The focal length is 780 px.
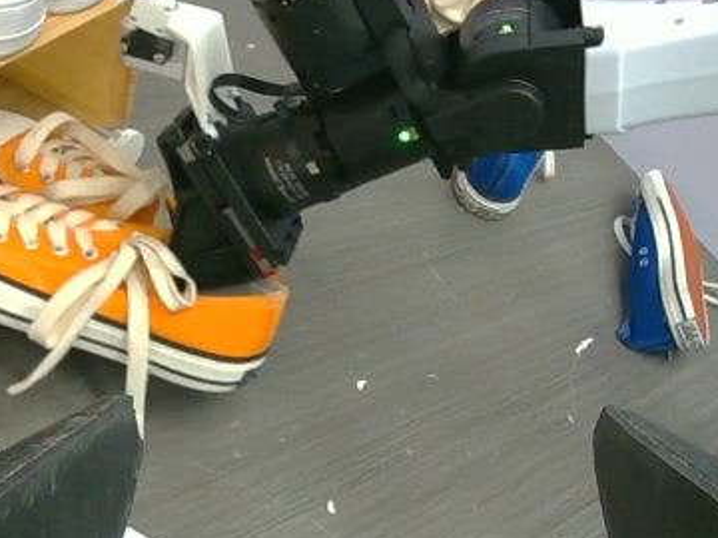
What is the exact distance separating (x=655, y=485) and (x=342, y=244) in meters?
0.573

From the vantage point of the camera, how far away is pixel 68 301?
0.441 metres

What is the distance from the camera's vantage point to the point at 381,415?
576 millimetres

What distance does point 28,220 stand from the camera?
0.466 meters

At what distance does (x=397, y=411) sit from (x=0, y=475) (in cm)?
49.4

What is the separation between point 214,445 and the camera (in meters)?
0.512

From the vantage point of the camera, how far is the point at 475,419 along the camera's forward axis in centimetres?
60.4

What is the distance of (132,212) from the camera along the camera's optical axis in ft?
1.660

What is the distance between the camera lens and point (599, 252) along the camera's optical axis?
0.811 m

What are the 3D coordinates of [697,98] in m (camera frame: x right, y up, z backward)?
(0.164, 0.082, -0.381)

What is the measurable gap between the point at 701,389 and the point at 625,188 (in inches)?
11.09

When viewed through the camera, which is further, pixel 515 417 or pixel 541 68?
pixel 515 417

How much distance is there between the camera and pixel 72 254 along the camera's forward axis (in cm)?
46.4

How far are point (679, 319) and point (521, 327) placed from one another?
144 millimetres

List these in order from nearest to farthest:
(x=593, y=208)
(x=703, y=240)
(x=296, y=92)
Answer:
1. (x=296, y=92)
2. (x=593, y=208)
3. (x=703, y=240)

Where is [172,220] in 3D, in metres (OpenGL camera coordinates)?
(-0.116, 0.030, -0.497)

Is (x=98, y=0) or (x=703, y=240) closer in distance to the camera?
(x=98, y=0)

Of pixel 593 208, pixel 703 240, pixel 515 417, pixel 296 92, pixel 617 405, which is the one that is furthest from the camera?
pixel 703 240

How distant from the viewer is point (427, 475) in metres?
0.554

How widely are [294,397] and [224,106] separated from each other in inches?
8.54

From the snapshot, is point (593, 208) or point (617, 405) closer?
point (617, 405)

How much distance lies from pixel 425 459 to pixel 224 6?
555mm

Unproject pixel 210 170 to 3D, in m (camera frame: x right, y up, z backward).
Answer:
(-0.081, 0.053, -0.434)
